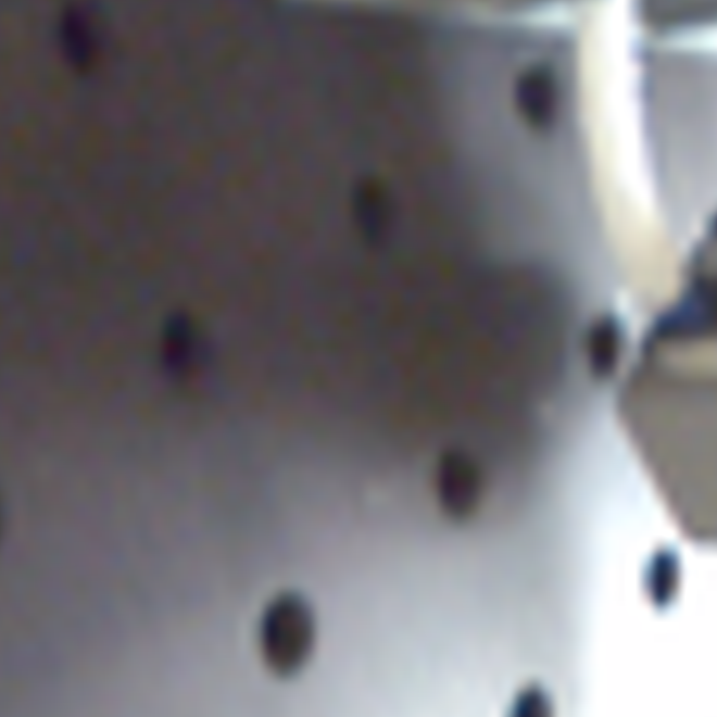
Prompt: i need the depth for the spot at pixel (446, 584)
Measure in millimetres. Roughly is fine. Leave out the unit.
Response: 144

Prompt: What distance separates the spot at pixel (119, 408) from the camera (millimetres)? Roughly is fine. Leave out the unit.
Response: 122

Prompt: i need the depth for the spot at pixel (169, 597)
Measure in millimetres. Roughly is fine. Leave out the unit.
Response: 125

Prompt: What is the true 3D distance from the spot at pixel (446, 584) to the spot at pixel (484, 144) (millimetres)? Roughly is fine. Leave out the unit.
Response: 37

Prompt: What depth does the camera see the spot at pixel (484, 144) at (millimetres)? Roughly is fine. Leave out the unit.
Response: 145

Prompt: Is the spot at pixel (408, 484) more than 60 mm from where the picture was taken? Yes or no?
Response: yes

Prompt: please estimate depth for the spot at pixel (496, 320)
Measure in millimetres. Roughly is fine. Leave out the unit.
Response: 147

